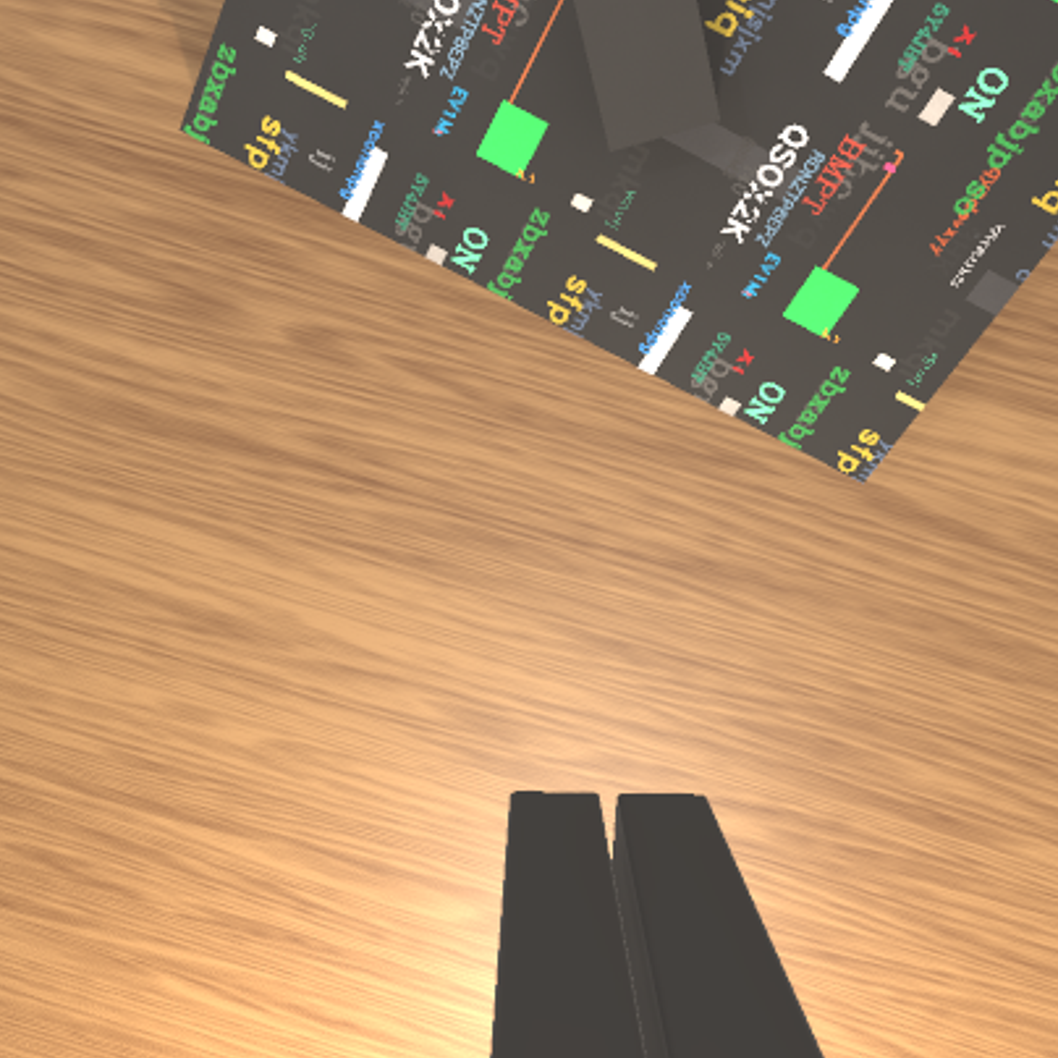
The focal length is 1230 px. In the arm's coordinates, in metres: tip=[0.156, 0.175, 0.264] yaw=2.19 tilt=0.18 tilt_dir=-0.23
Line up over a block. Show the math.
Block: pixel (648, 51)
Where the gripper would land: (643, 85)
Error right in the image ≈ 0.001 m
Error up in the image ≈ 0.008 m
Image right, in the arm's axes = (cos(yaw), sin(yaw)) = (cos(2.19), sin(2.19)) = (-0.580, 0.814)
Image up, in the arm's axes = (-sin(yaw), cos(yaw)) = (-0.814, -0.580)
Move = error right × image right + error up × image up = 0.001 × (-0.580, 0.814) + 0.008 × (-0.814, -0.580) = (-0.007, -0.004) m
Goal = tip + move = (0.156, 0.175) + (-0.007, -0.004) = (0.149, 0.171) m
Length of the move = √((-0.007)² + (-0.004)²) = 0.008 m
Lined up before moving (within 0.02 m)? 0.008 < 0.02, so yes
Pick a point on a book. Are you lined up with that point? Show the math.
Book: pixel (823, 163)
Where the gripper would land: (643, 85)
Error right in the image ≈ 0.050 m
Error up in the image ≈ -0.022 m
Image right, in the arm's axes = (cos(yaw), sin(yaw)) = (cos(2.19), sin(2.19)) = (-0.580, 0.814)
Image up, in the arm's axes = (-sin(yaw), cos(yaw)) = (-0.814, -0.580)
Move = error right × image right + error up × image up = 0.050 × (-0.580, 0.814) + (-0.022) × (-0.814, -0.580) = (-0.011, 0.053) m
Goal = tip + move = (0.156, 0.175) + (-0.011, 0.053) = (0.145, 0.228) m
Length of the move = √((-0.011)² + 0.053²) = 0.054 m
Lined up (within 0.02 m)? 0.054 ≥ 0.02, so no
